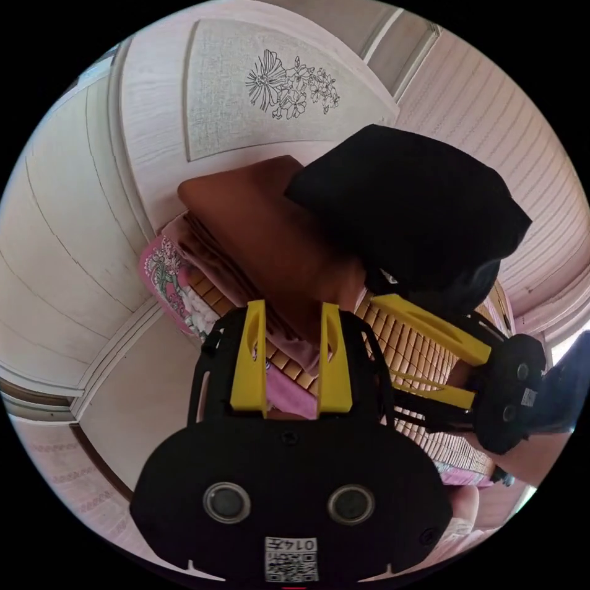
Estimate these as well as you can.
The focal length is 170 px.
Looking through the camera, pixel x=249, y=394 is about 6 cm away.
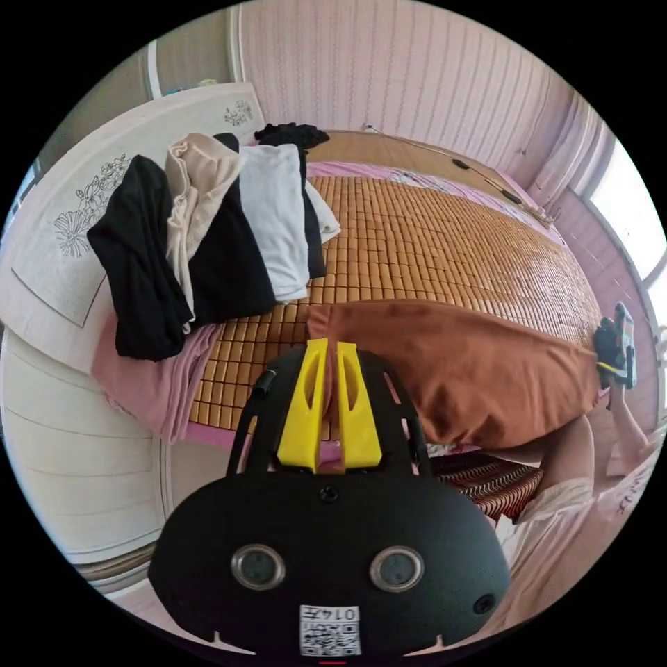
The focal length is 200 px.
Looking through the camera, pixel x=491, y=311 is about 37 cm away.
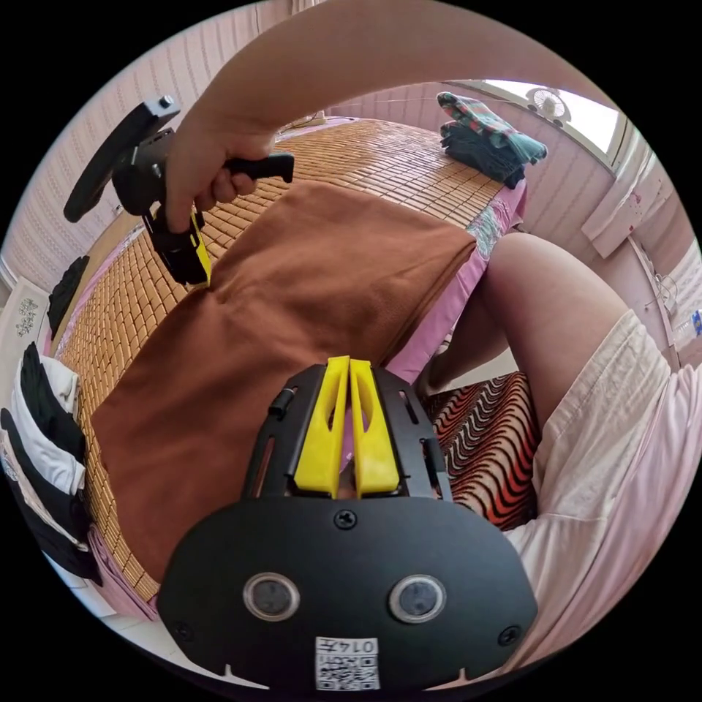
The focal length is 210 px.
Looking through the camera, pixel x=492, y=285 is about 28 cm away.
